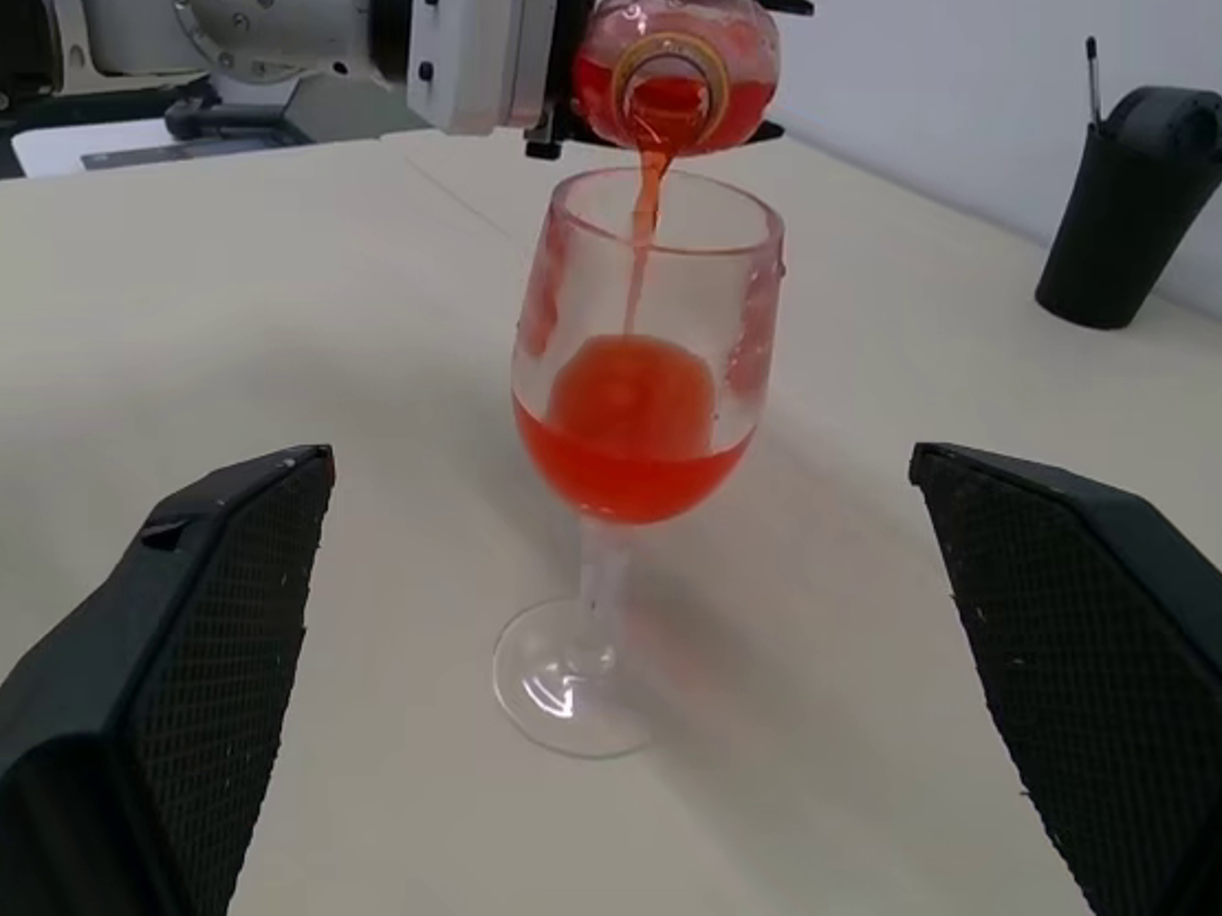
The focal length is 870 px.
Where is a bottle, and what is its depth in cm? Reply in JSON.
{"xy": [674, 73], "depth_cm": 24.1}
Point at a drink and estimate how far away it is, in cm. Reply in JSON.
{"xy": [622, 441], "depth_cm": 22.7}
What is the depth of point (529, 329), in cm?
23.7
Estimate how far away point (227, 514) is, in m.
0.08
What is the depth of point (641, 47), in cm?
24.3
